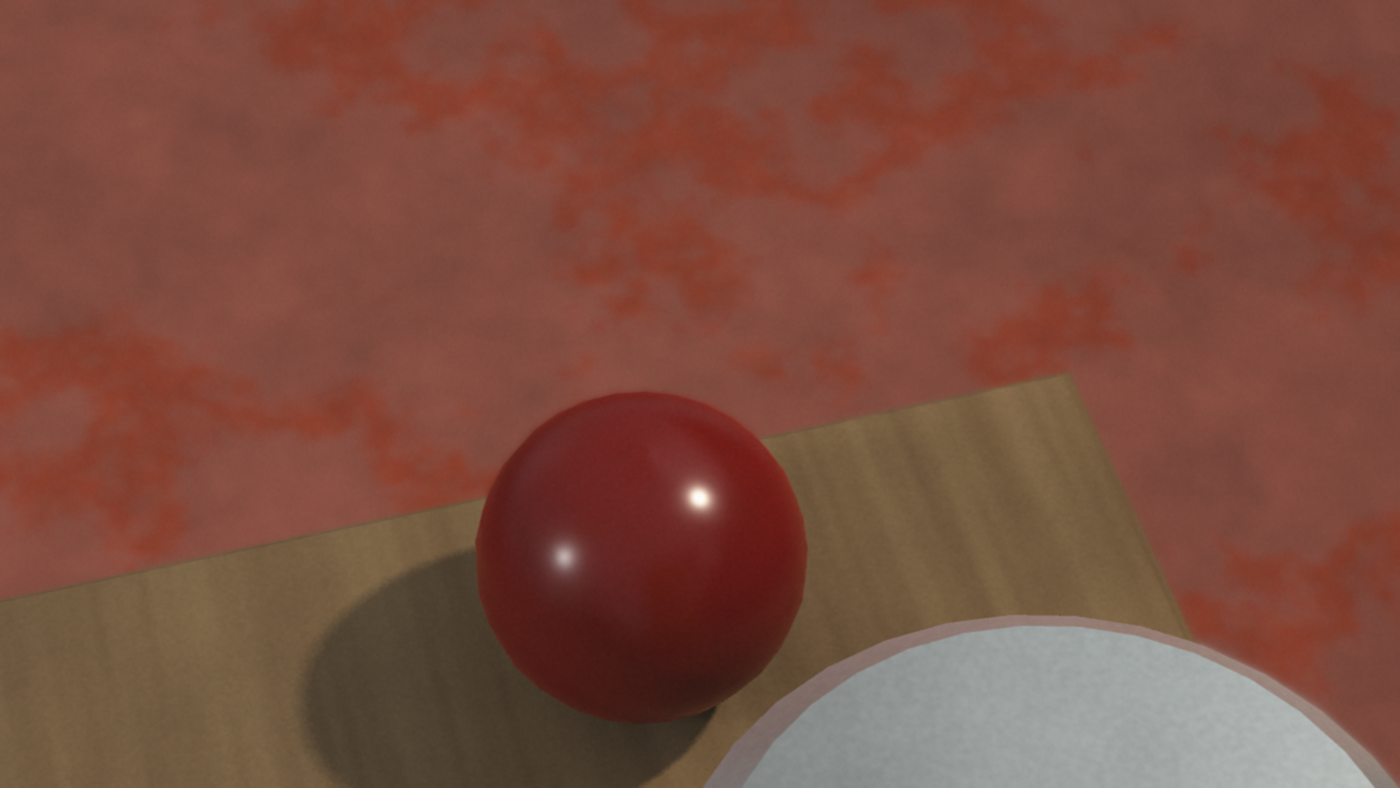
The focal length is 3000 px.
(1) distance from camera to the ball at (641, 557)? A rough figure will do. Reply in plain English.
Solution: Seen from the camera, the ball at (641, 557) lies at a depth of 37cm.
(2) distance from camera to the surface at (279, 734)? A rough figure will do. Reply in plain English.
Solution: Seen from the camera, the surface at (279, 734) lies at a depth of 39cm.
(3) distance from camera to the surface at (325, 534)? A rough figure will do. Reply in plain English.
Solution: Seen from the camera, the surface at (325, 534) lies at a depth of 42cm.
(4) distance from camera to the surface at (1370, 270)? A rough figure will do. Reply in plain English.
Solution: Seen from the camera, the surface at (1370, 270) lies at a depth of 150cm.
(5) distance from camera to the surface at (1355, 353)? A rough figure will do. Reply in plain English.
Solution: Seen from the camera, the surface at (1355, 353) lies at a depth of 146cm.
